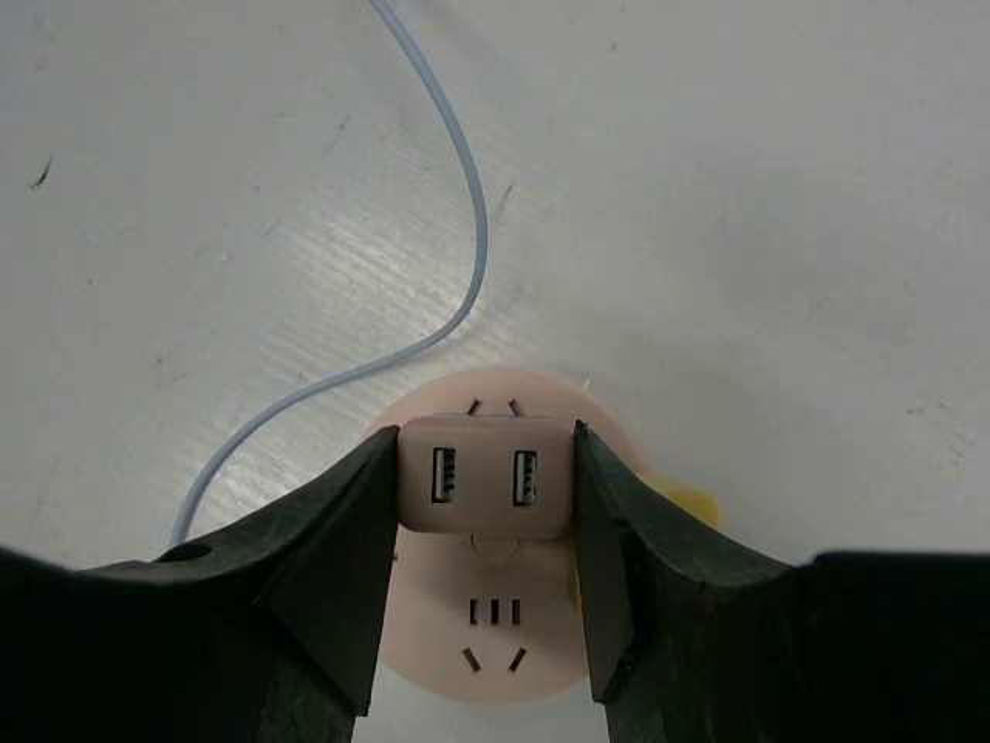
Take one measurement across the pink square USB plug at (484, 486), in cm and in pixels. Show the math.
Physical span ≈ 2.6 cm
Edges: (483, 534), (487, 417)
Span in the image = √((487 − 483)² + (534 − 417)²) = 117 px
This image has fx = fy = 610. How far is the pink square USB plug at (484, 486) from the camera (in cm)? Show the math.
Depth = focal length × physical span ÷ span in the image = 610 × 2.6 ÷ 117 = 13.6 cm
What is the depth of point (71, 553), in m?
0.209
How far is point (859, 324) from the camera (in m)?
0.214
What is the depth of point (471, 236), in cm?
21.4
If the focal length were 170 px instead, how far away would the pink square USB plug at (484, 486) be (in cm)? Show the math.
Depth = focal length × physical span ÷ span in the image = 170 × 2.6 ÷ 117 = 3.8 cm
